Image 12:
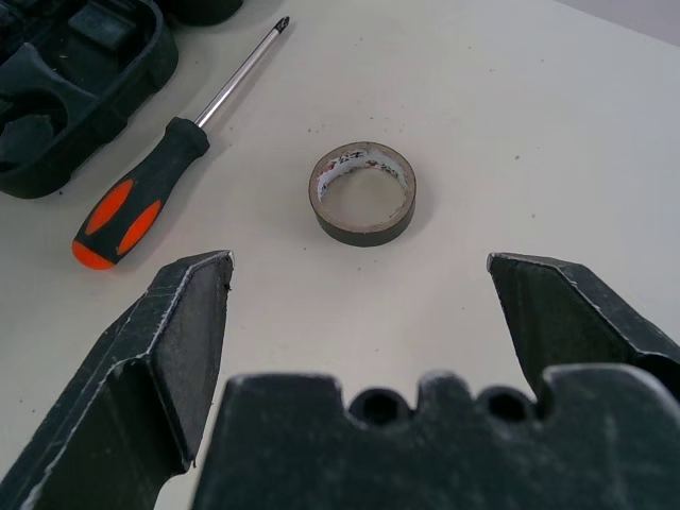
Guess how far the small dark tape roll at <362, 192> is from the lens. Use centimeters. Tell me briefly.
Somewhere near 22.2 centimetres.

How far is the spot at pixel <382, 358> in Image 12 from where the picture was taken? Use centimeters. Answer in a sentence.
It's about 19.1 centimetres away.

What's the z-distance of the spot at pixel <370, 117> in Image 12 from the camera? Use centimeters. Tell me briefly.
Depth: 24.2 centimetres.

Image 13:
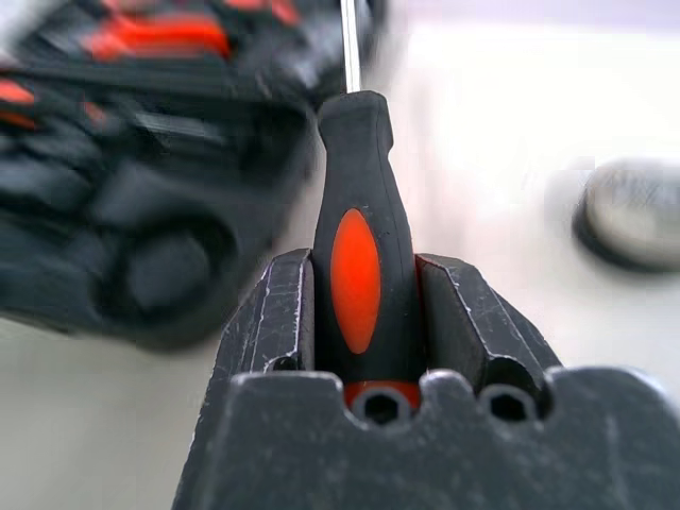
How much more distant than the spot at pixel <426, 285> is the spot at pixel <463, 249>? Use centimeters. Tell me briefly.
Estimated 10.2 centimetres.

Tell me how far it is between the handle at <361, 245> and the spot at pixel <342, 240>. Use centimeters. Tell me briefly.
Best guess: 0.4 centimetres.

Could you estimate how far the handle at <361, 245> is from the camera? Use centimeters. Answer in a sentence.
Its depth is about 8.6 centimetres.

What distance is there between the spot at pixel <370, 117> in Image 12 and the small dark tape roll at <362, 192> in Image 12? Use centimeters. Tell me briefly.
~5.0 centimetres

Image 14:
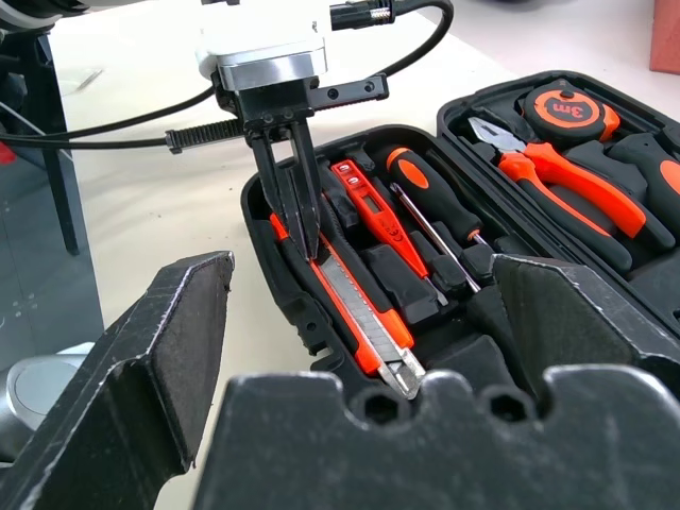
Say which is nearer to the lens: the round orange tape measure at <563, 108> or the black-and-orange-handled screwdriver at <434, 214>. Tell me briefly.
The black-and-orange-handled screwdriver, by the look of it.

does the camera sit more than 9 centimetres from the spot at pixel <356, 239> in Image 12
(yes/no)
Yes

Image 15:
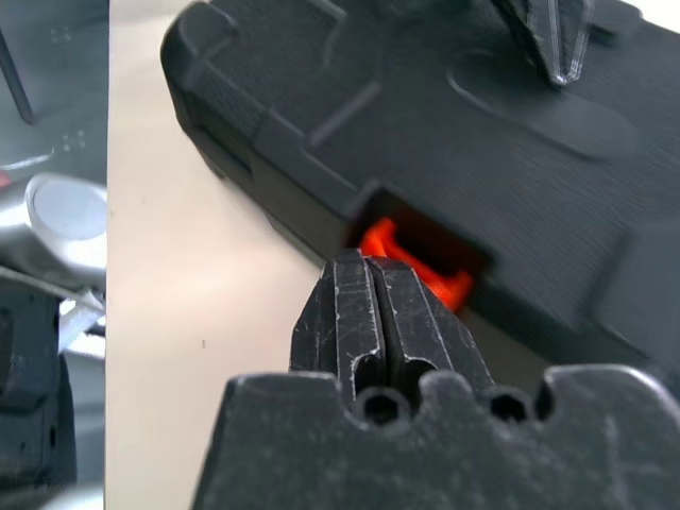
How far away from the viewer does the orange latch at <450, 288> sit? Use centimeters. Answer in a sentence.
It's 11.5 centimetres away.

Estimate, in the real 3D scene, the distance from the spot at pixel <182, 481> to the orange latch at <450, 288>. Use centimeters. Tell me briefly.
Around 10.6 centimetres.

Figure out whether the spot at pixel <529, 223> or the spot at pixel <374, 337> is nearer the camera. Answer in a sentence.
The closer one is the spot at pixel <374, 337>.

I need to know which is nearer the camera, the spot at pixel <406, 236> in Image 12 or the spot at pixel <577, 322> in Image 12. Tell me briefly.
Should be the spot at pixel <577, 322> in Image 12.

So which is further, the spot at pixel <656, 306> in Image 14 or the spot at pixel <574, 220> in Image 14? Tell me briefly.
the spot at pixel <574, 220> in Image 14

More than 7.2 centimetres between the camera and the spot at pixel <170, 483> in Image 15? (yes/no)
Yes

